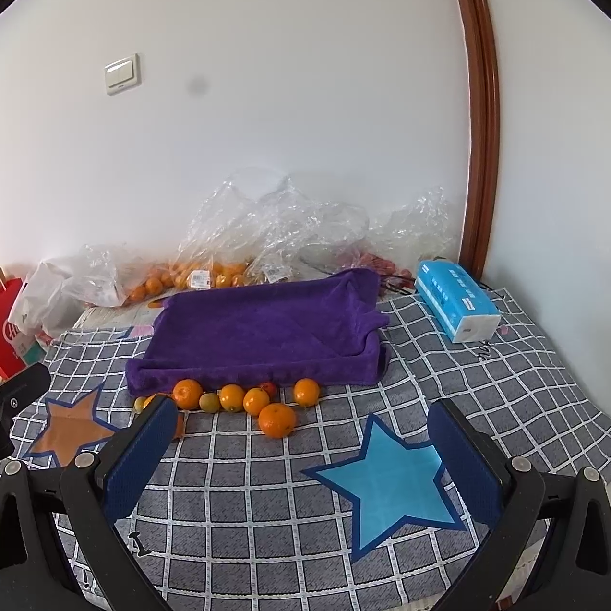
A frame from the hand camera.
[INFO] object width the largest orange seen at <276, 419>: 40 millimeters.
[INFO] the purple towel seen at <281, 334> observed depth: 455 millimeters.
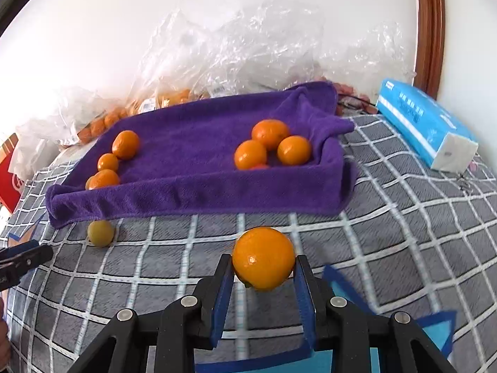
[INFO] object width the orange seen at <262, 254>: 32 millimeters.
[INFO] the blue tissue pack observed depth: 172 millimeters.
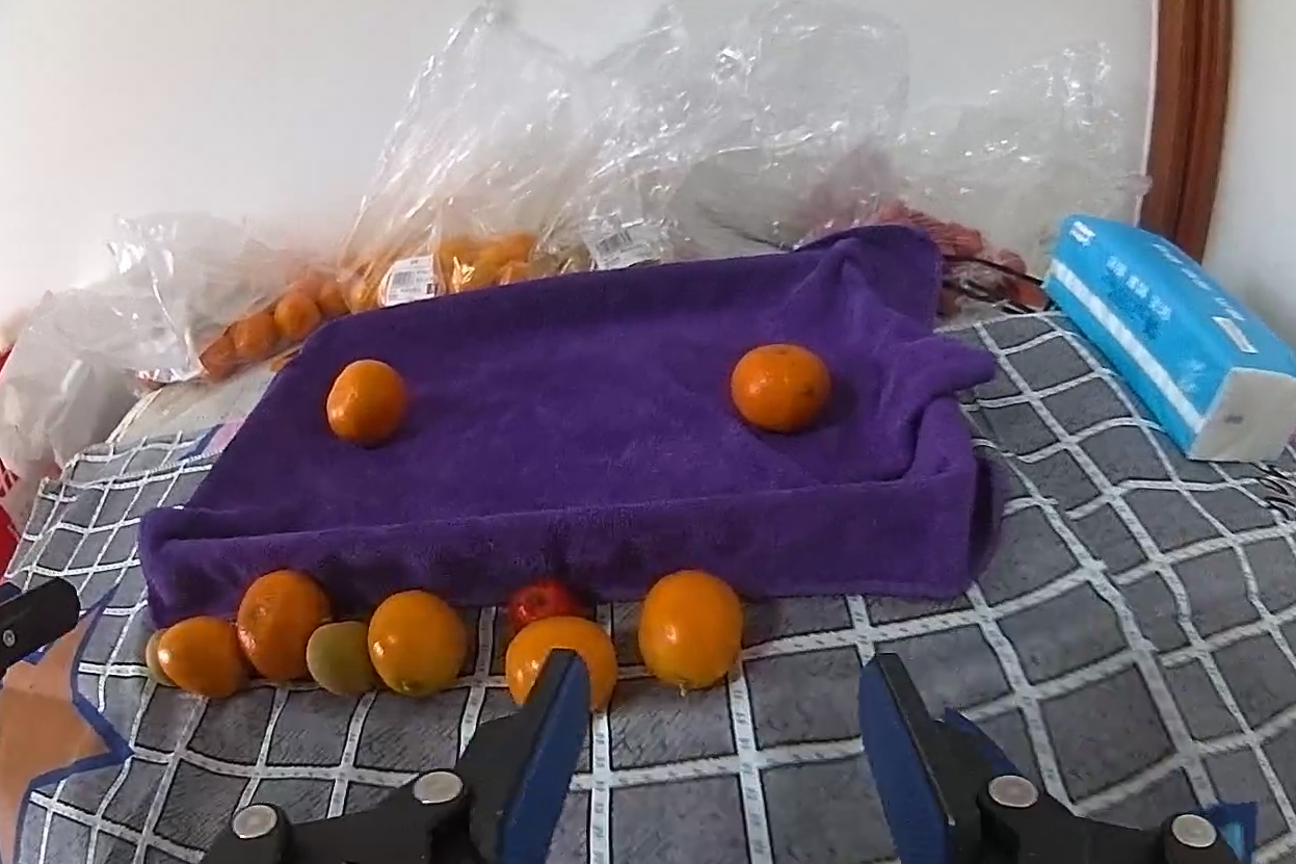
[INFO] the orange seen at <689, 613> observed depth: 181 millimeters.
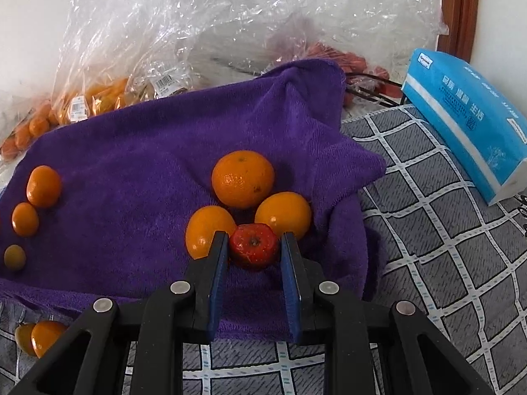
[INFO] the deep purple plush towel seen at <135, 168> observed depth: 219 millimeters.
